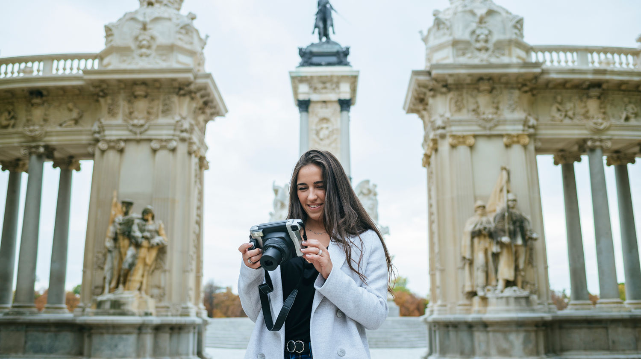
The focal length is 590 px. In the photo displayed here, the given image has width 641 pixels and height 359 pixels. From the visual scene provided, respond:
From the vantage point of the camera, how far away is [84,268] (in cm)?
1798

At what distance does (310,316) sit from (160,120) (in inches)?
651

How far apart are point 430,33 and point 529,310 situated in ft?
30.9

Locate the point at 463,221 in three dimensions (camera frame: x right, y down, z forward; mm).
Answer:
(4241, 1249, 17516)

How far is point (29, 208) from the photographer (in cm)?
1988

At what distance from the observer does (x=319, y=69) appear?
78.3ft

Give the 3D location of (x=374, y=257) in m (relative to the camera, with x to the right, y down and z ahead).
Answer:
(0.28, 0.41, 3.06)

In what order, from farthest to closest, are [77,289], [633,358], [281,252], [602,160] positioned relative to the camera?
[77,289], [602,160], [633,358], [281,252]

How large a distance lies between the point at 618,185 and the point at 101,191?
18.3 m

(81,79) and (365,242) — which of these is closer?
(365,242)

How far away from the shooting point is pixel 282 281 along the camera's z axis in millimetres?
3043

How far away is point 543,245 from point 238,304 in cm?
4660

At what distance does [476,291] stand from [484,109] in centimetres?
566

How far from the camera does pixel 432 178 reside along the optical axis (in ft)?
64.3

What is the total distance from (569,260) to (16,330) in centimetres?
1854

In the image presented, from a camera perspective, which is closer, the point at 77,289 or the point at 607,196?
the point at 607,196

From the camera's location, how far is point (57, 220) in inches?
885

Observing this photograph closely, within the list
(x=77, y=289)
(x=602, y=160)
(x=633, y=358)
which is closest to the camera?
(x=633, y=358)

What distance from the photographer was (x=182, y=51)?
752 inches

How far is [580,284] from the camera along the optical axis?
20.9 metres

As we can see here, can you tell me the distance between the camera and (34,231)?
19906 mm

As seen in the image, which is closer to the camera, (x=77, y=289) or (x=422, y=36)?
(x=422, y=36)

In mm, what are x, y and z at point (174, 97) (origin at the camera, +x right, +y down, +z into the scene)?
(-4602, -2588, 18672)
